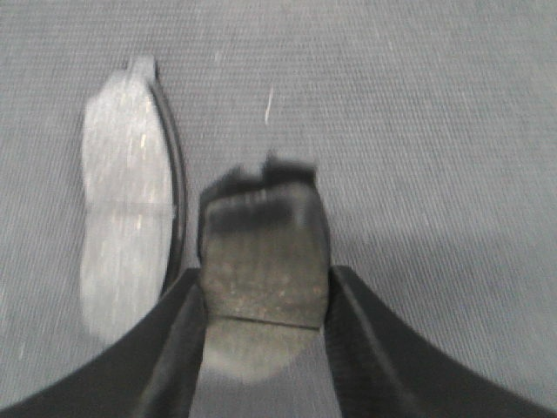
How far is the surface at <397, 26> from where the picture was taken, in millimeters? 171 millimeters
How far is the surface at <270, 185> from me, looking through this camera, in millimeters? 103 millimeters
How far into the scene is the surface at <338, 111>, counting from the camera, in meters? 0.174 meters
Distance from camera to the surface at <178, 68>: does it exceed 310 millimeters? no
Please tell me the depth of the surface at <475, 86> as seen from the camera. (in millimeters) 171 millimeters
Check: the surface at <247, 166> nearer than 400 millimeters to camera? yes
